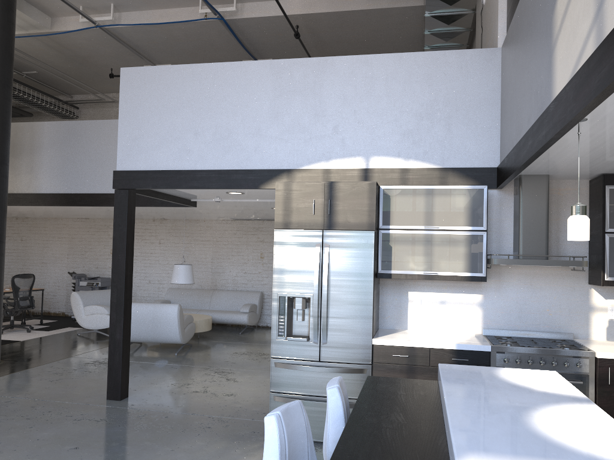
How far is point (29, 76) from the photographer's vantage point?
11.1 metres

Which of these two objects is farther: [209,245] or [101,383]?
[209,245]

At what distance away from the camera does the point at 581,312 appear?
4633 millimetres

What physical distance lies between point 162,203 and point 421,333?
447 cm

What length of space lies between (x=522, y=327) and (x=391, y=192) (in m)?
1.68

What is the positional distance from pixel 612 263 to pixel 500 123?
59.6 inches

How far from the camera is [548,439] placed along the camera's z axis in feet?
5.79

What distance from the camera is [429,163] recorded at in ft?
16.2

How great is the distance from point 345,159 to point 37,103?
8.81 meters

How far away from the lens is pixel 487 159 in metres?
4.83

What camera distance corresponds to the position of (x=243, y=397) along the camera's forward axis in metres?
5.75

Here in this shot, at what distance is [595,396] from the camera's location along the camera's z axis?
158 inches

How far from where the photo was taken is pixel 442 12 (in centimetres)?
729

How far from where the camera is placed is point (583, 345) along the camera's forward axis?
170 inches

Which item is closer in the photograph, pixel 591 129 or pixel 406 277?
pixel 591 129

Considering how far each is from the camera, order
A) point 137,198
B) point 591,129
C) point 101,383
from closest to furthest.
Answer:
point 591,129
point 101,383
point 137,198

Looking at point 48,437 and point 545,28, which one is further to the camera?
point 48,437

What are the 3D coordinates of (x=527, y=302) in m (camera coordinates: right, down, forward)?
(1.96, 0.57, 4.73)

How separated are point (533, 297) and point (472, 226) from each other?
0.90 metres

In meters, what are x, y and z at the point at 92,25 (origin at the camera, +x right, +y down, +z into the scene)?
(-3.53, -3.50, 8.72)

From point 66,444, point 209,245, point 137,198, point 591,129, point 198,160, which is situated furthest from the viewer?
point 209,245

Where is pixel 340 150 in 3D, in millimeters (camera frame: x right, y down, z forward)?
(320, -844, 5116)

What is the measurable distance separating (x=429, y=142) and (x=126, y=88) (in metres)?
3.20
